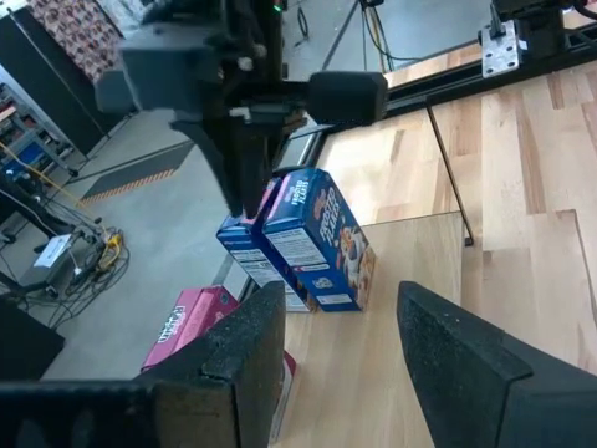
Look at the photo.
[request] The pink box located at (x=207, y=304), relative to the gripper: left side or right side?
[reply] left
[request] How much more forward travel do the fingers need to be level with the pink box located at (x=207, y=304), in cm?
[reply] 16 centimetres
